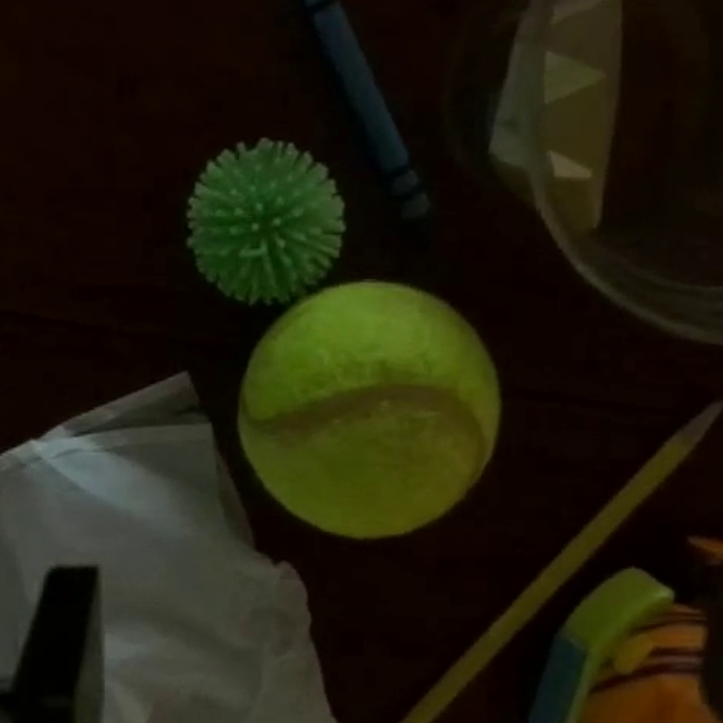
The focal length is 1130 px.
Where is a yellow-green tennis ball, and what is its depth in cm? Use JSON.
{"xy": [372, 381], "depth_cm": 25.7}
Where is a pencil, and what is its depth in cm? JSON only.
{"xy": [674, 450], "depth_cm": 33.1}
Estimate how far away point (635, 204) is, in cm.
30.2
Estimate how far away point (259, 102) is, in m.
0.292
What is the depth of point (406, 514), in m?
0.270
